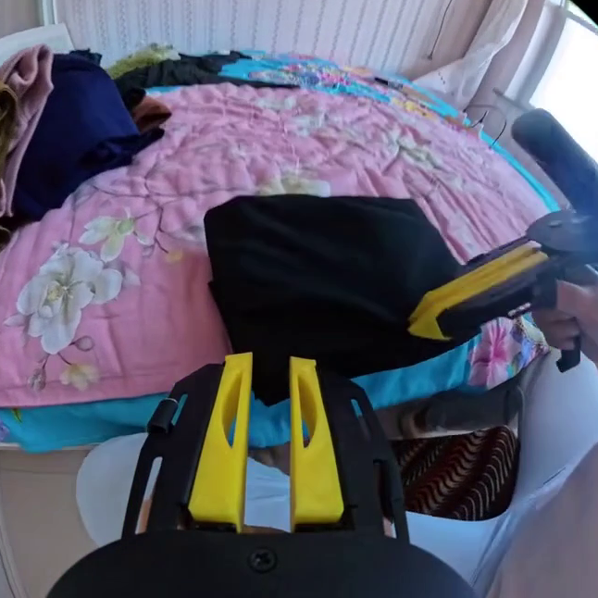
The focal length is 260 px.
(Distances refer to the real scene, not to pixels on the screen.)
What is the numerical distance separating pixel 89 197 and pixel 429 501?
676mm

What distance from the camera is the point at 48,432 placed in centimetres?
17.9

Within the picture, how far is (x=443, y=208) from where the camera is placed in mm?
438

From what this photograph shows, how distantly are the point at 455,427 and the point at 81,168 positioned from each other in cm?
97.6

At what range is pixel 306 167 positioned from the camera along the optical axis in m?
0.405

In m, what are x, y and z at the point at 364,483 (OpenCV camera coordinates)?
(0.020, 0.050, 0.060)

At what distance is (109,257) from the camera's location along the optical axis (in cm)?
23.8

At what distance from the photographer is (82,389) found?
0.608 ft

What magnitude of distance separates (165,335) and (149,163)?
0.319 metres

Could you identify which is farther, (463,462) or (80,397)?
(463,462)

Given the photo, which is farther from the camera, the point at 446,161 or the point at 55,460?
the point at 446,161

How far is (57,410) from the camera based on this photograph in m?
0.179

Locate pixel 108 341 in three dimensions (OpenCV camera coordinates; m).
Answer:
(-0.179, 0.032, 0.203)

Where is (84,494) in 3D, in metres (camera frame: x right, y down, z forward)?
(-0.209, 0.180, 0.147)

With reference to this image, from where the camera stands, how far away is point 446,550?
14.3cm

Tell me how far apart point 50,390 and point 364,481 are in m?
0.290

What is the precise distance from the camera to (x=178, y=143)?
405 mm

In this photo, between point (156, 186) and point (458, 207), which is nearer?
point (156, 186)

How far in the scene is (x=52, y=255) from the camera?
0.726ft

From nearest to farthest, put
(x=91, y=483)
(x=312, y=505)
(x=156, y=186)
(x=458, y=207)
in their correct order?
1. (x=312, y=505)
2. (x=91, y=483)
3. (x=156, y=186)
4. (x=458, y=207)

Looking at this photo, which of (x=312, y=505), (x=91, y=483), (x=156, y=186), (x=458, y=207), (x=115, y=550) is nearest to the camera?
(x=115, y=550)

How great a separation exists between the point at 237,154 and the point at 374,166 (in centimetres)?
25.7

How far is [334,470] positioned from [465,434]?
1.560 feet
